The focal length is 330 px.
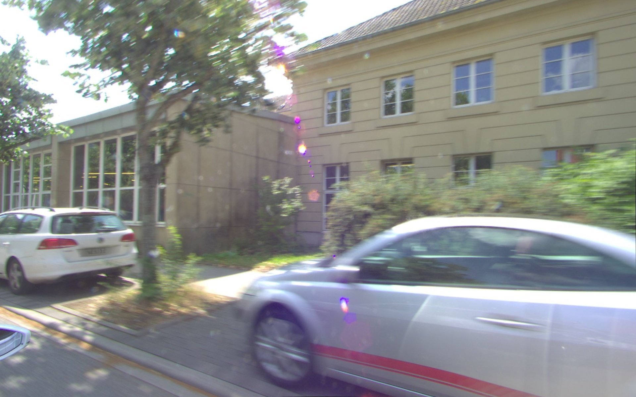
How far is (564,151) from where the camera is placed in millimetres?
9783

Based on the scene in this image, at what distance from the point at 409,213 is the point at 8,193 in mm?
21178

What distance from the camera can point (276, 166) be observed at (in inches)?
520

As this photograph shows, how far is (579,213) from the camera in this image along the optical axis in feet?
17.5

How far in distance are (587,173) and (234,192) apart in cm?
946

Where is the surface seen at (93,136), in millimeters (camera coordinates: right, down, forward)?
(-8497, -2474, 12291)

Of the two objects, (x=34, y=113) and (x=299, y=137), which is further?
(x=299, y=137)

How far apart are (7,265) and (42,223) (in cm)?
111

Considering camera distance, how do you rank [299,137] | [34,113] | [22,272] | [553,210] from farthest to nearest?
[299,137]
[34,113]
[22,272]
[553,210]

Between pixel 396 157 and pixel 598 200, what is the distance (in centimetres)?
675

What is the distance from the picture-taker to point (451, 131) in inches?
443

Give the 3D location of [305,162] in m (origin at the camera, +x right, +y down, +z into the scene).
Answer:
(-0.59, -1.77, 14.32)

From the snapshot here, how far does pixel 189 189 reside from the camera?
966cm

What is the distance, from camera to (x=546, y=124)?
32.4 feet

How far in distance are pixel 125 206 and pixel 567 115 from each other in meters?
15.9

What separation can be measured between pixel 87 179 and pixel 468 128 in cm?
1454

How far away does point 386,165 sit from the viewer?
14.3 m

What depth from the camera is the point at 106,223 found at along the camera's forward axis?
7.11 meters

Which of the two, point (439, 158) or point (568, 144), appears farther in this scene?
point (439, 158)

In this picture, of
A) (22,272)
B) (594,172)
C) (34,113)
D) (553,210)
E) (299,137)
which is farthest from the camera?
(299,137)

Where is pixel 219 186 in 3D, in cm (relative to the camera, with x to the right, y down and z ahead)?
(-324, -58, 1061)

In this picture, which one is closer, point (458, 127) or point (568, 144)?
point (568, 144)

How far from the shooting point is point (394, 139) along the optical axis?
12.3m
